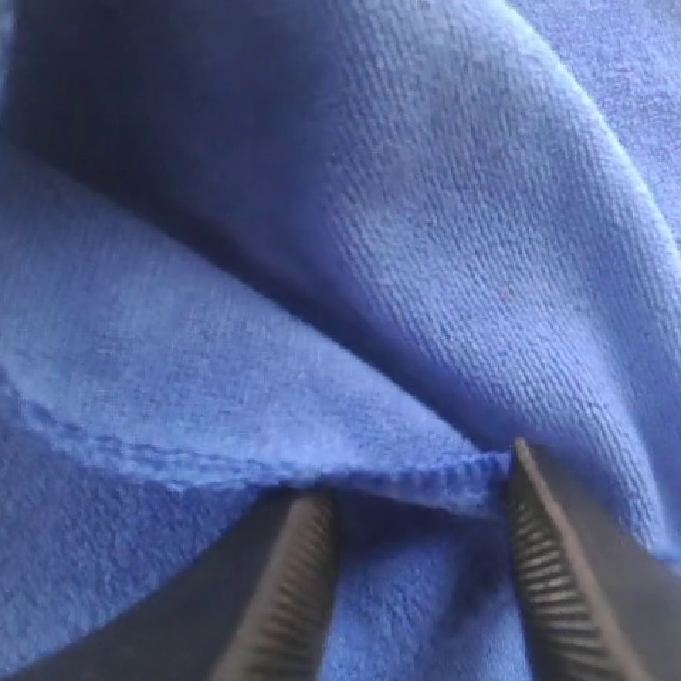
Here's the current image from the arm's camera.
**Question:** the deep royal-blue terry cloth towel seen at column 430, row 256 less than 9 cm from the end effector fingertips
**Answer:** Yes.

